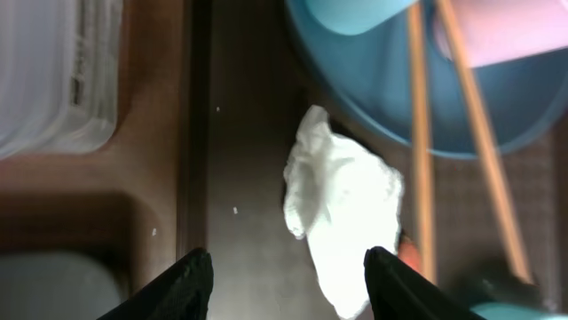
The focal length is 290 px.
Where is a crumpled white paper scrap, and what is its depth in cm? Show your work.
Location: (349, 212)
Edge pixels: (293, 234), (401, 175)
Size in the image = √((401 − 293)² + (234 − 175)²) = 123 px
Real size ≈ 7.2 cm
Depth = focal length × real size ÷ size in the image = 290 × 7.2 ÷ 123 = 17.0 cm
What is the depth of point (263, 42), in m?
0.177
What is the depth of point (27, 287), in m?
0.141
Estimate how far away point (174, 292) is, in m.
0.067
